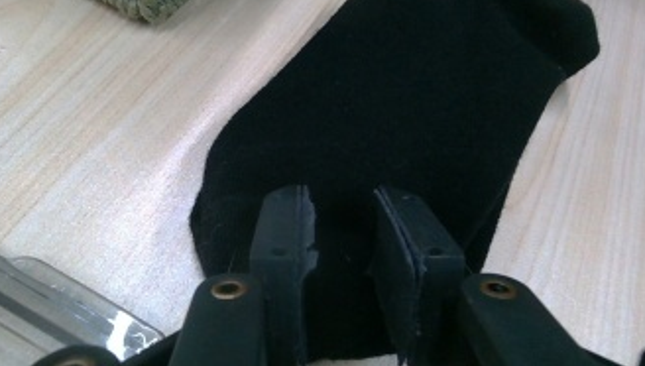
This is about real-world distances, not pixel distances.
**Question:** Work out how far point (321, 117) is from point (362, 276).
**Answer:** The Euclidean distance from point (321, 117) to point (362, 276) measures 0.044 m.

**Question:** Which is closer to the camera if you compare point (321, 117) and point (553, 119)?
**Answer:** Depth-wise, of point (321, 117) and point (553, 119), the nearer is point (321, 117).

**Question:** depth from camera for point (339, 189)
**Answer:** From the viewpoint of this photo, point (339, 189) is 0.097 m away.

**Question:** When you look at this photo, can you tell me which of the two, point (187, 201) or point (431, 0), is positioned farther away from the camera that took it?
**Answer:** Ranking point (187, 201) and point (431, 0) by depth, the farther comes out as point (431, 0).

**Question:** Along the viewing direction, how far away is point (111, 111)?
**Answer:** From the lens, point (111, 111) is about 0.122 m away.

**Question:** Find the distance between point (362, 276) and the camera.
**Answer:** Seen from the camera, point (362, 276) lies at a depth of 0.093 m.

